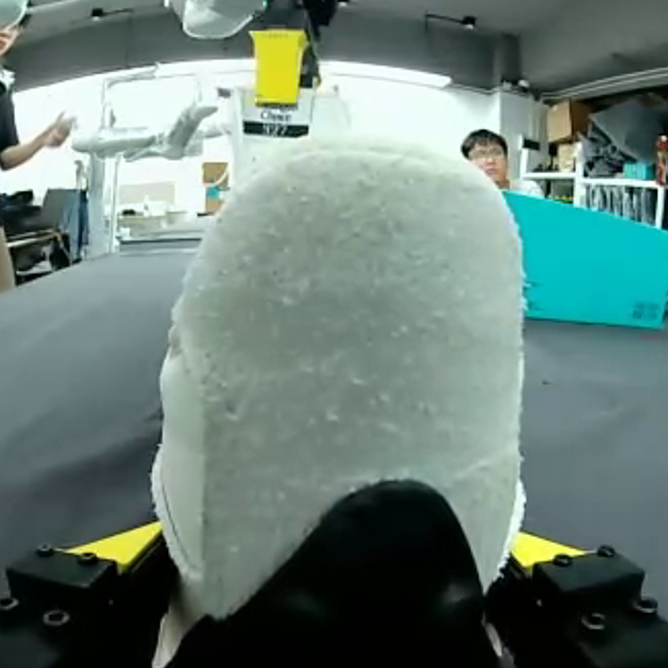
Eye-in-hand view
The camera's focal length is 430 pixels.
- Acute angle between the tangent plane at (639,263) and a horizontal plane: 88 deg
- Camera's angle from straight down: 73 deg
